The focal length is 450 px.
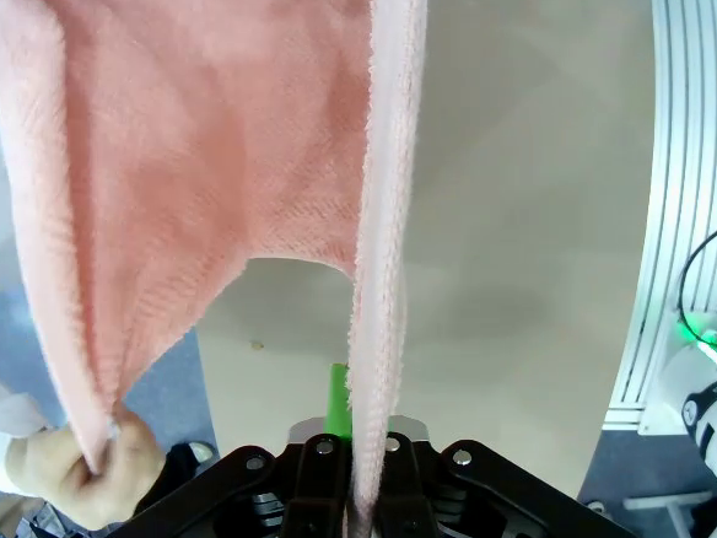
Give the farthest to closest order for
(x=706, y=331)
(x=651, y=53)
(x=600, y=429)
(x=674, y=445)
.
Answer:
(x=674, y=445), (x=706, y=331), (x=600, y=429), (x=651, y=53)

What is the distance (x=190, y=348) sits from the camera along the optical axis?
1766mm

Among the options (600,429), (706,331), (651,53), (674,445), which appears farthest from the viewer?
(674,445)

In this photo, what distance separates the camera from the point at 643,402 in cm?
64.6

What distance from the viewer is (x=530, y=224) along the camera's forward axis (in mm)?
481

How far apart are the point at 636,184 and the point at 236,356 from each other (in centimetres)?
57.8

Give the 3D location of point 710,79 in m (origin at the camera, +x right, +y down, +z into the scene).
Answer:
(0.530, -0.287, 0.474)

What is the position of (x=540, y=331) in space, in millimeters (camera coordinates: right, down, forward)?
(224, 76, 514)

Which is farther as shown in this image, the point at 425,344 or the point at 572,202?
the point at 425,344

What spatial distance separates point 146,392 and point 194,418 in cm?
28.0

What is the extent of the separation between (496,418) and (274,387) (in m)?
0.318

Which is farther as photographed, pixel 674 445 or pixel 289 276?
pixel 674 445

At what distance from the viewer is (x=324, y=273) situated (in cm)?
55.5

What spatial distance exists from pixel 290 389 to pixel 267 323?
0.106 meters

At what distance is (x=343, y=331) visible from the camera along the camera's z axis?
571 mm

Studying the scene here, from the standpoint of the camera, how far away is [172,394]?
1875 mm

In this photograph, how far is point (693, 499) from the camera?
1.511 metres

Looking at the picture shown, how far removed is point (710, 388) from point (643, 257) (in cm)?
22.8

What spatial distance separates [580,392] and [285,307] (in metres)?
0.409

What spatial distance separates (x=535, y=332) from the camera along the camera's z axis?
51.6 cm

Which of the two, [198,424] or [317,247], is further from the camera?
[198,424]

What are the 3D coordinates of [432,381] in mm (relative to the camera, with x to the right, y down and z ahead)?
(97, 147, 565)

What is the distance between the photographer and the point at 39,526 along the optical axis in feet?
7.727
